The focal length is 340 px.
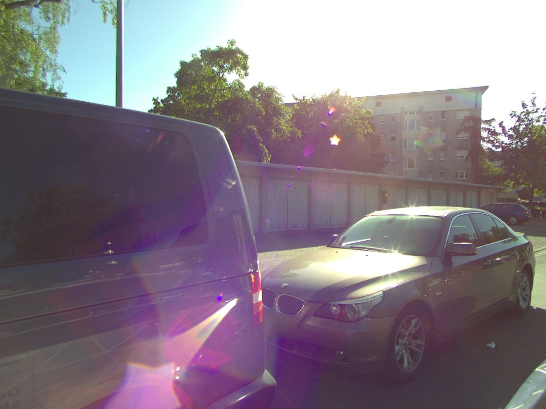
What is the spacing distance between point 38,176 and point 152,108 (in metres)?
0.58

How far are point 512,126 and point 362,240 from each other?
131ft

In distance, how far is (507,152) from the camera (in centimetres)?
3197

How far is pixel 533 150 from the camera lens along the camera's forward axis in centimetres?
3102

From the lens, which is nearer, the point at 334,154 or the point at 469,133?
the point at 334,154

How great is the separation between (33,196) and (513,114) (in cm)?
3978

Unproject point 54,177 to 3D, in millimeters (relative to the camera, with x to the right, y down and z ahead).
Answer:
(-872, -103, 1357)

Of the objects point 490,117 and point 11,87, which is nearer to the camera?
point 11,87

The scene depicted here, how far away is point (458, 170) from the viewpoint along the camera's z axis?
4651cm

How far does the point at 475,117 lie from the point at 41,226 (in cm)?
4857

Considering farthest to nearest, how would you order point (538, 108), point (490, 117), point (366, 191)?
point (490, 117) → point (538, 108) → point (366, 191)

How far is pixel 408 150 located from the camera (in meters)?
48.3

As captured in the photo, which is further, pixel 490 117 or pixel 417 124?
pixel 417 124

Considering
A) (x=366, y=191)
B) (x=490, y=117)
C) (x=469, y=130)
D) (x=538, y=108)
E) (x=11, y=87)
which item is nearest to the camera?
(x=11, y=87)

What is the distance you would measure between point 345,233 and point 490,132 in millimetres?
37814

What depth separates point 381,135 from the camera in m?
46.4

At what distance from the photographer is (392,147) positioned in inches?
1930

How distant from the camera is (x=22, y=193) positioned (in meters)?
1.27

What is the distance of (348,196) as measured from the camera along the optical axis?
1757 cm

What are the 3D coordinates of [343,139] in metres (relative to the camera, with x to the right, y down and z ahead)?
(6.19, -5.48, 29.51)

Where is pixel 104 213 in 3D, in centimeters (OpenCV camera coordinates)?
(-70, 4, 141)

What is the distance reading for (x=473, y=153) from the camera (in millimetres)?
40068

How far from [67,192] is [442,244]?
4491mm
